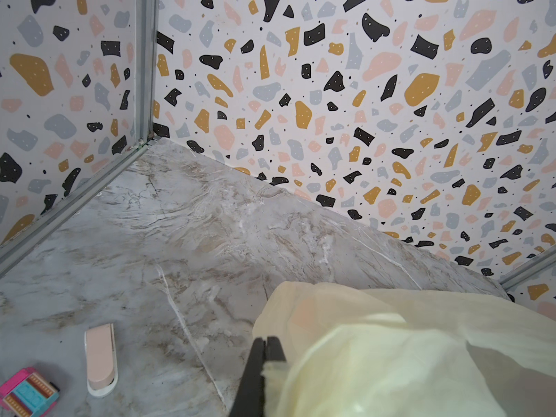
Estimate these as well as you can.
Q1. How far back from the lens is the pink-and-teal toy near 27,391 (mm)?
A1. 195 millimetres.

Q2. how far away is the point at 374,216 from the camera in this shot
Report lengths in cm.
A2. 72 centimetres.

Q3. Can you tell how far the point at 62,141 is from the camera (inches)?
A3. 15 inches.

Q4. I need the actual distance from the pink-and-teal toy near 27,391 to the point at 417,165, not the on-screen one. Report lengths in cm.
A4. 77 centimetres.

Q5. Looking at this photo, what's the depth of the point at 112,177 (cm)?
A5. 44 centimetres.

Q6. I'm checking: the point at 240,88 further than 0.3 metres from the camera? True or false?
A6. True.

